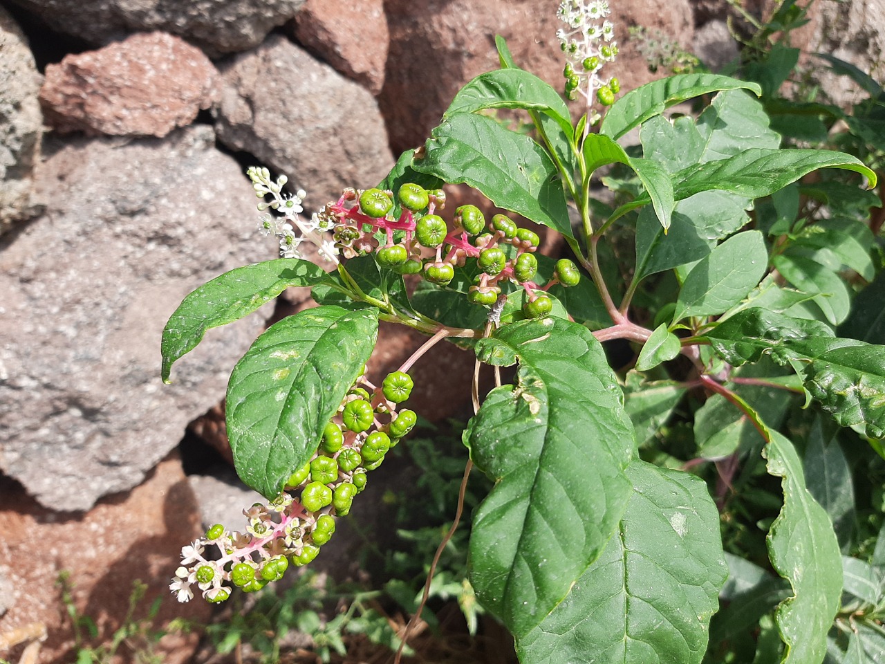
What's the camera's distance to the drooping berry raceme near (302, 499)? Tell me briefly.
About 33.4 centimetres from the camera.
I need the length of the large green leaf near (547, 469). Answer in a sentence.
I'd put the large green leaf near (547, 469) at 11.8 centimetres.
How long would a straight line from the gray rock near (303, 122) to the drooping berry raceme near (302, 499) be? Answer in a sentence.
My estimate is 31.2 centimetres.
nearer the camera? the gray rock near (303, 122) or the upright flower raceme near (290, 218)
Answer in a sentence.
That would be the upright flower raceme.
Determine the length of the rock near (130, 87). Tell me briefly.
About 11.0 centimetres, I think.
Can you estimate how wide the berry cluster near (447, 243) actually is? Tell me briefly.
Maybe 3.5 centimetres.
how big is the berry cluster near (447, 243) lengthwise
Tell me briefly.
Estimated 11.1 centimetres.
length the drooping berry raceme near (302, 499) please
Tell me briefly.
12.7 centimetres.
